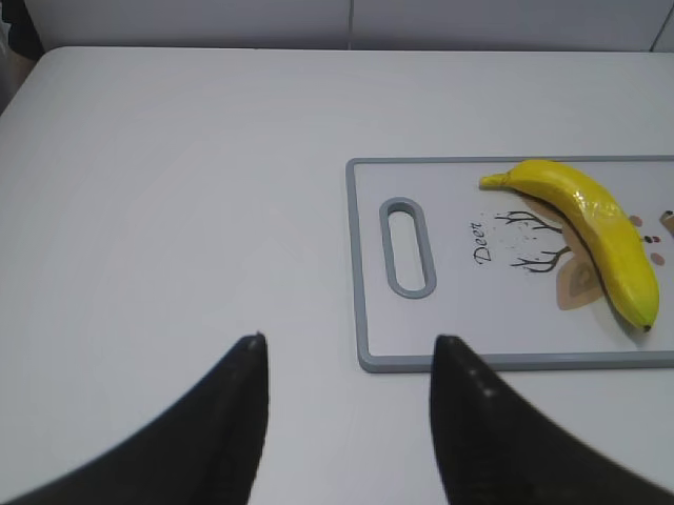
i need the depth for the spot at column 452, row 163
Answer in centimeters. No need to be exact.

I'd estimate 52 cm.

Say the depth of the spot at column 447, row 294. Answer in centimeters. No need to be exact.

Looks like 42 cm.

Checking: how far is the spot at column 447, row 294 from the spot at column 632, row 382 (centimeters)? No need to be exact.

14 cm

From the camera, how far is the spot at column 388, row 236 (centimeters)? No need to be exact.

46 cm or so.

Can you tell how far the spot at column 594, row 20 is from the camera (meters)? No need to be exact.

I'd estimate 0.68 m.

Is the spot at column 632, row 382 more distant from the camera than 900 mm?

no

